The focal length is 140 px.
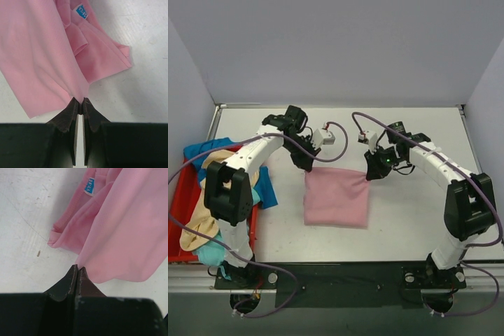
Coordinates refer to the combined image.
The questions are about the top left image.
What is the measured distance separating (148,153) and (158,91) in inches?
8.07

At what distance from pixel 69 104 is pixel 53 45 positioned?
0.181 feet

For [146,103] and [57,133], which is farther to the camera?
[146,103]

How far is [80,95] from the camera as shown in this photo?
0.141 meters

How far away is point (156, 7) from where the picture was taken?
187 mm

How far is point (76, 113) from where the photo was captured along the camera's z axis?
0.109 meters

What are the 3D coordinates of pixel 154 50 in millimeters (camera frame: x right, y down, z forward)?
(102, -49, 199)

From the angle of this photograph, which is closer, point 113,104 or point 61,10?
point 61,10

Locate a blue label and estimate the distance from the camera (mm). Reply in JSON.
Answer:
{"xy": [81, 11], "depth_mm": 210}

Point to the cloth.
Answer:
(35, 52)

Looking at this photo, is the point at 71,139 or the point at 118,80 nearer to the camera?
the point at 71,139

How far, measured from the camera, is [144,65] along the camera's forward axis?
8.16 inches

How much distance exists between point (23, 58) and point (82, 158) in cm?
22.1

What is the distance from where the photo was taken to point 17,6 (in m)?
0.206

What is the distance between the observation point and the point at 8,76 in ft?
0.827

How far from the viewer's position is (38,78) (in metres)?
0.235

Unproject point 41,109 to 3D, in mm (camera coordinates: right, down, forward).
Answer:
(-82, 50, 266)

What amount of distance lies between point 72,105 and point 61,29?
6.9 centimetres

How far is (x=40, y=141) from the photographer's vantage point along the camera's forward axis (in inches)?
1.21
